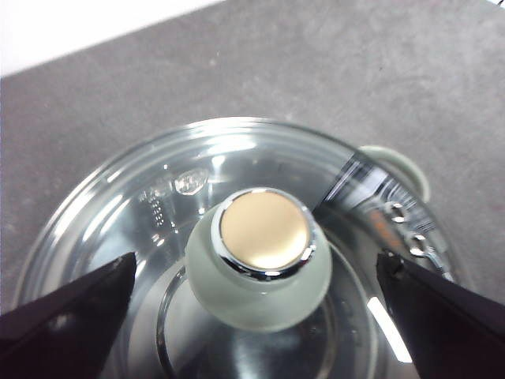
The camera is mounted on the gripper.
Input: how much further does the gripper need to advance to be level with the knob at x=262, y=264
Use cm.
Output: 1.6 cm
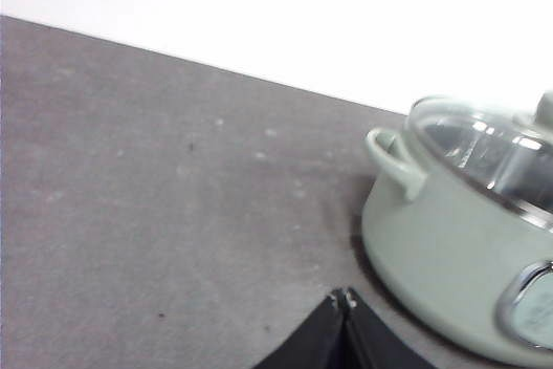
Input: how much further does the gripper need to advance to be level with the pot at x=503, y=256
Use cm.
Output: 17.7 cm
